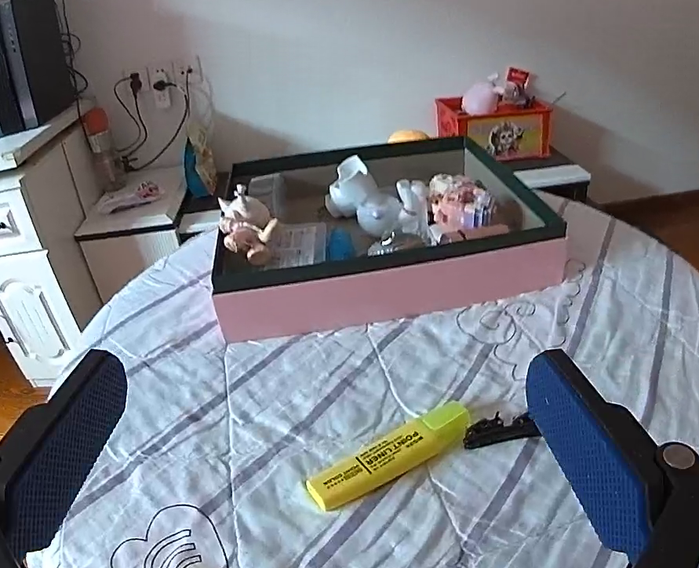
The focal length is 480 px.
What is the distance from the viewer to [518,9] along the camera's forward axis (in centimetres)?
129.6

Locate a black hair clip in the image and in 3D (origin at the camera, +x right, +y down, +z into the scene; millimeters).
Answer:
(500, 431), at (86, 86, 260)

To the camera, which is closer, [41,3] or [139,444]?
[139,444]

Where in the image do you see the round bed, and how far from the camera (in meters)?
(412, 561), 0.206 meters

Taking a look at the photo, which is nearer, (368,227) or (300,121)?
(368,227)

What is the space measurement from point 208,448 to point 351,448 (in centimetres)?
8.5

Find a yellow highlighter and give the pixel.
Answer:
(386, 455)

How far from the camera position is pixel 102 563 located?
20.1cm

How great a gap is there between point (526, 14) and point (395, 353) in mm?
1435

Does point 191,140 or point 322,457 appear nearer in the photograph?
point 322,457

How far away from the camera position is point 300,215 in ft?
1.637

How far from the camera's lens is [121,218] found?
1162 mm

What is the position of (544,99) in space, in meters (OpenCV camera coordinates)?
(0.678, -0.610, 1.475)

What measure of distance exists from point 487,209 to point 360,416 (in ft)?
0.699

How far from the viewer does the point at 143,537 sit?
217 mm

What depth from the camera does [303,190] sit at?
1.742ft

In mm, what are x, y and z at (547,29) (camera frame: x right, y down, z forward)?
(674, -813, 1340)

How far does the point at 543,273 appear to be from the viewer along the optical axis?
0.366 metres

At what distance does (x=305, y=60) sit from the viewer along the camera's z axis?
1.314 metres

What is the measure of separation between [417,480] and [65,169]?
1.218m

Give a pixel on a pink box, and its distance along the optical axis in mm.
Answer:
(388, 292), 351 mm
